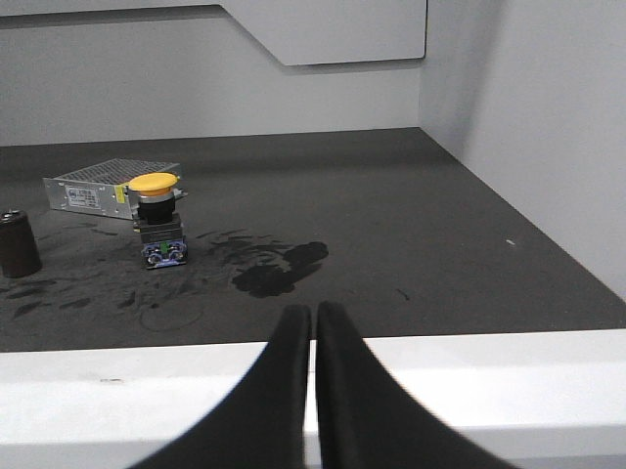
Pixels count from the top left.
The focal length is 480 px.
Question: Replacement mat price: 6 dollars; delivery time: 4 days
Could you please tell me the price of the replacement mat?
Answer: 6 dollars

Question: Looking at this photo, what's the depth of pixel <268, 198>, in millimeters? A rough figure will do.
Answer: 584 mm

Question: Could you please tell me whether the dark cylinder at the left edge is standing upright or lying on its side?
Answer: Standing upright

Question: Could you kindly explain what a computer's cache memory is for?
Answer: It keeps frequently used data close to the processor so it can be reached quickly.

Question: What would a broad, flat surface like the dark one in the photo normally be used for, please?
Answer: It is normally used for putting things on.

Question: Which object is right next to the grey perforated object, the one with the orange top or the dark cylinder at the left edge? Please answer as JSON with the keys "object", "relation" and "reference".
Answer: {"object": "object with the orange top", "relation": "next to", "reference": "grey perforated object"}

